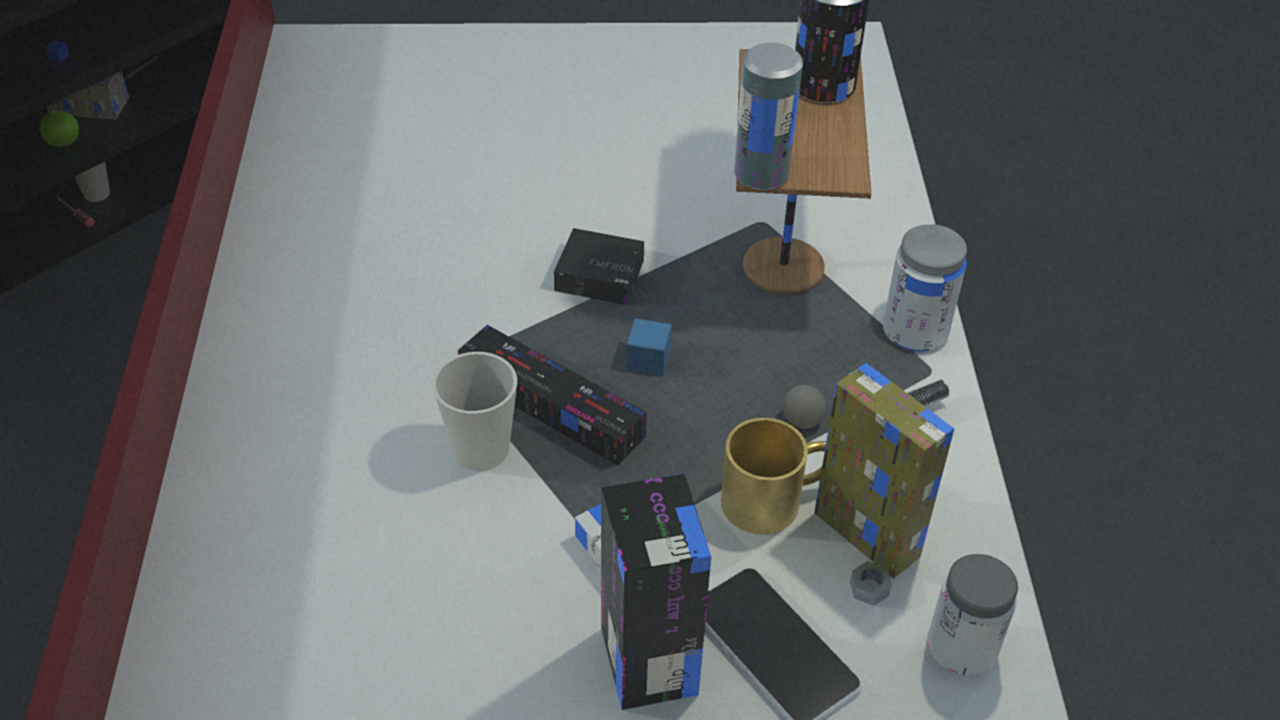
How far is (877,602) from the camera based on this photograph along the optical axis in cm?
129.7

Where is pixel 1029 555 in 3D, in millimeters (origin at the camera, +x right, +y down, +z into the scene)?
(591, 296, 2209)

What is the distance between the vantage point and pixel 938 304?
1461 mm

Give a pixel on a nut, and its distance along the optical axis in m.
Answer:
[874,575], 1.310 m

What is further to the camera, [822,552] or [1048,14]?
[1048,14]

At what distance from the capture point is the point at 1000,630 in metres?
1.20

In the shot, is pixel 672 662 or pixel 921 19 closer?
pixel 672 662

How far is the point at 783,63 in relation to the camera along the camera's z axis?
128.6 centimetres

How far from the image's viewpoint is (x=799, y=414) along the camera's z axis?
1412 mm

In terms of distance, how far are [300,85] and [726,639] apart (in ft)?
3.12

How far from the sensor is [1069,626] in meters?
2.12

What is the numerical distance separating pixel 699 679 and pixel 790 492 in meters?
0.20

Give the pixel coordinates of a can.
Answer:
(767,115)

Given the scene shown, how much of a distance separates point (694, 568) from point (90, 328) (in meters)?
1.73

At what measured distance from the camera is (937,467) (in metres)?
1.23

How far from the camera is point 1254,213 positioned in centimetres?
277.7

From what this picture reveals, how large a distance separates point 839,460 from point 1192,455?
1.28 metres

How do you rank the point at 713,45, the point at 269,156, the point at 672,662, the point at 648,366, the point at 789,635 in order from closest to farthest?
the point at 672,662 < the point at 789,635 < the point at 648,366 < the point at 269,156 < the point at 713,45

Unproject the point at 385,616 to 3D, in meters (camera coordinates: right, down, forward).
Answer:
(-0.223, 0.225, 1.279)
